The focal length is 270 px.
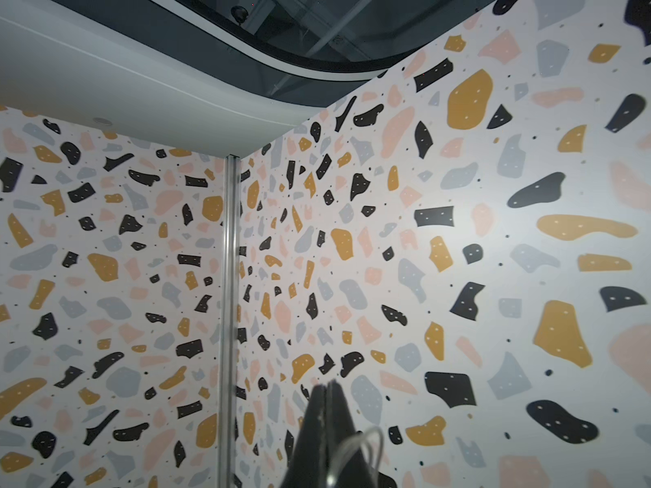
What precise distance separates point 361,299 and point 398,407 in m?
0.14

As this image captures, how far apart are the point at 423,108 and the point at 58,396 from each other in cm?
76.7

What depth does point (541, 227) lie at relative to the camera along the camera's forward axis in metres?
0.27

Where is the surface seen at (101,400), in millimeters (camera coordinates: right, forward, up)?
(-436, 535, -284)

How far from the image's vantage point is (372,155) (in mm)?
435

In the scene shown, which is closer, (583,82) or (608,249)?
(608,249)

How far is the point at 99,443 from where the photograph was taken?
1.728 feet

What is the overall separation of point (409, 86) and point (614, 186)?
0.27 meters

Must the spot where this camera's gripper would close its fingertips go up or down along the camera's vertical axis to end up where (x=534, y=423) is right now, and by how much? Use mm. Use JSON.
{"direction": "down", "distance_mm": 111}

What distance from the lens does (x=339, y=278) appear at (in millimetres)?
460

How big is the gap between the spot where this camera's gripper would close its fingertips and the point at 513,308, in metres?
0.27

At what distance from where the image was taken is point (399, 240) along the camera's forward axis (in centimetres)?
38.7

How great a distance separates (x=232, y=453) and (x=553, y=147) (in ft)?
2.65

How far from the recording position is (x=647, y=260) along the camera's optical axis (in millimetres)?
221

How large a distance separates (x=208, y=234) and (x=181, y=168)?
16.2 centimetres

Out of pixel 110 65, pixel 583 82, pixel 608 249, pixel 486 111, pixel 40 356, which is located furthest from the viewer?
pixel 40 356

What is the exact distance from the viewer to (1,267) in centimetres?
47.4

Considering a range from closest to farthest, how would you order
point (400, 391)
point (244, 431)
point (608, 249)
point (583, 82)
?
point (608, 249) → point (583, 82) → point (400, 391) → point (244, 431)

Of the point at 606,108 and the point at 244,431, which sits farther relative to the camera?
the point at 244,431

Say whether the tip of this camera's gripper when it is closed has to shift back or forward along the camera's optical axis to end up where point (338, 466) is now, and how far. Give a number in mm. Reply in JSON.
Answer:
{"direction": "back", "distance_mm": 34}

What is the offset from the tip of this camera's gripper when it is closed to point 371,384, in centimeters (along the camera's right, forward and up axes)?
(6.5, 30.3, -14.1)

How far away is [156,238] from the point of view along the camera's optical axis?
24.62 inches

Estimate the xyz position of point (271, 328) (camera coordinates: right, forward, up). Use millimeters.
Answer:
(-115, 587, -168)

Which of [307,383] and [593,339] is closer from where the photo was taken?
[593,339]

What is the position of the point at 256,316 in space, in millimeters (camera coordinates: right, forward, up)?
(-158, 632, -156)

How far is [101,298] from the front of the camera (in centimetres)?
55.4

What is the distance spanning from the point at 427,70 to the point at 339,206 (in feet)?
0.74
